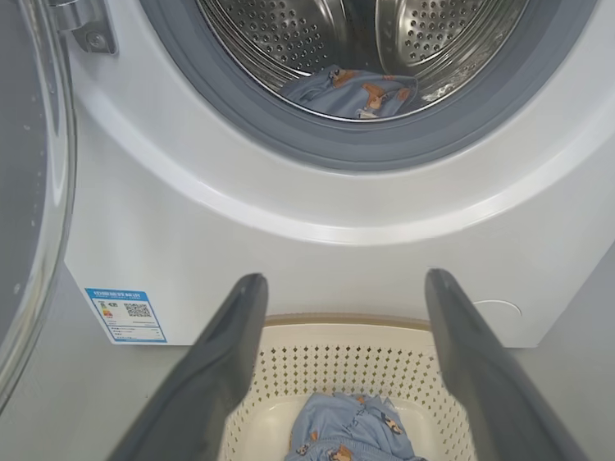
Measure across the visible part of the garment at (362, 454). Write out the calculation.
Real size: about 13.5 cm
Endpoints: (289, 454), (414, 454)
Apparent size = 414 - 289 = 125 px
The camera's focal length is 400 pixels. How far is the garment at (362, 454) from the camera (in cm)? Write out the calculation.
Distance from the camera = focal length * real size / apparent size = 400 * 13.5 / 125 = 43.2 cm
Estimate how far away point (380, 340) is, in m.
0.452
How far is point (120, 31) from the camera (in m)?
0.284
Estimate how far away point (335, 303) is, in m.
0.474
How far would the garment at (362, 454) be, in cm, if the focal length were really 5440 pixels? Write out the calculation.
Distance from the camera = focal length * real size / apparent size = 5440 * 13.5 / 125 = 587.5 cm
